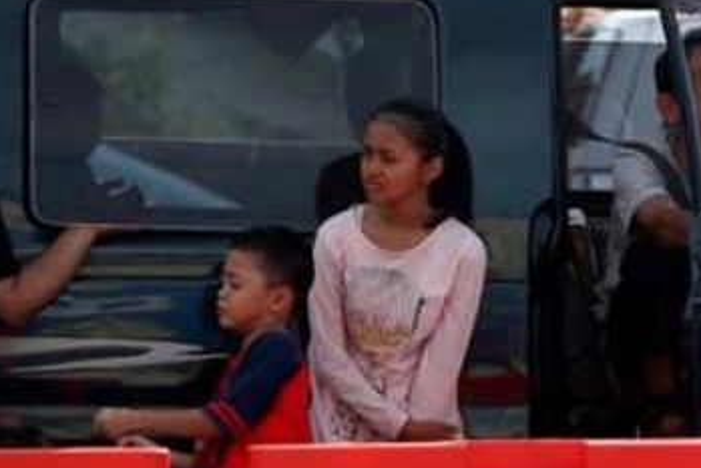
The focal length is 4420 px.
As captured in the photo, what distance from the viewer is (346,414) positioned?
10.6m

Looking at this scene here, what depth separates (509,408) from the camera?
10676 mm

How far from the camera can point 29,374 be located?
10.5 m

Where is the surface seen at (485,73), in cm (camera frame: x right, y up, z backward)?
(32, 39, -1060)

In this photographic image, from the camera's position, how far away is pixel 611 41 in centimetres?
1662

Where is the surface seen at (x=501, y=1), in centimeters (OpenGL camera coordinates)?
(36, 56, -1061)

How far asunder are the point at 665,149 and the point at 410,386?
3.71 feet

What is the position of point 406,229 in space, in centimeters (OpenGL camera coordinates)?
(13, 1, -1049)

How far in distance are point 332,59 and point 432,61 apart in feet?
0.80

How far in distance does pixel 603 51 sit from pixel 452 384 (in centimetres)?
638

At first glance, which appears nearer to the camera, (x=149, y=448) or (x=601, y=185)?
(x=149, y=448)

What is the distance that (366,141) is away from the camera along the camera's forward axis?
10316 millimetres

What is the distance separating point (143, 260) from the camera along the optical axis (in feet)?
34.1

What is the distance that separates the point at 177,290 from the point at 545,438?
1.02 m

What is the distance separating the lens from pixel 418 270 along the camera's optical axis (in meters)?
10.4

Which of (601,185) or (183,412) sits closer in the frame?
(183,412)

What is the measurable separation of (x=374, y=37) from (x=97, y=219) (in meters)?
0.82

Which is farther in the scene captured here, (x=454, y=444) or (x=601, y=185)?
(x=601, y=185)

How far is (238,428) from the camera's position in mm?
10283

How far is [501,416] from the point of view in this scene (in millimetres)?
10676

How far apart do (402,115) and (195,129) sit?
21.2 inches
